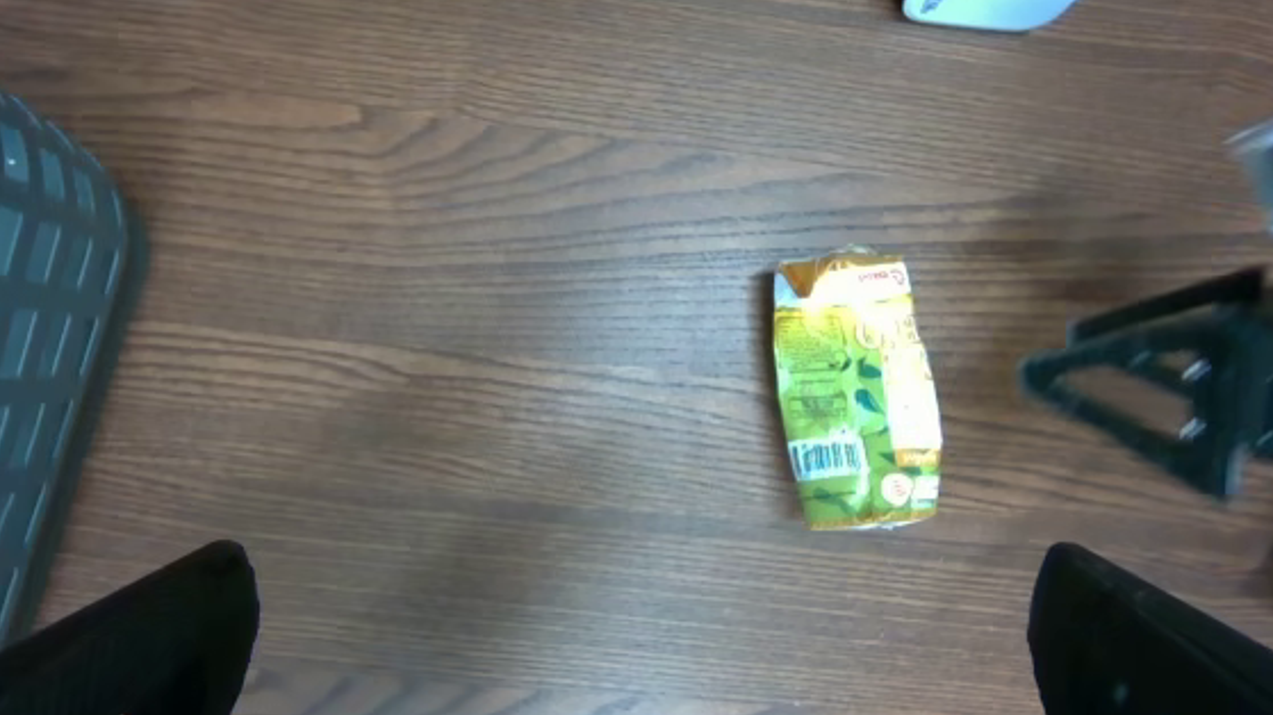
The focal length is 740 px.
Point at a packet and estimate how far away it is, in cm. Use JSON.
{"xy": [857, 392], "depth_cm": 34.4}
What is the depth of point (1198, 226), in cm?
42.2
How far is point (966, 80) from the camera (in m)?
0.415
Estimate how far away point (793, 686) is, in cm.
37.8
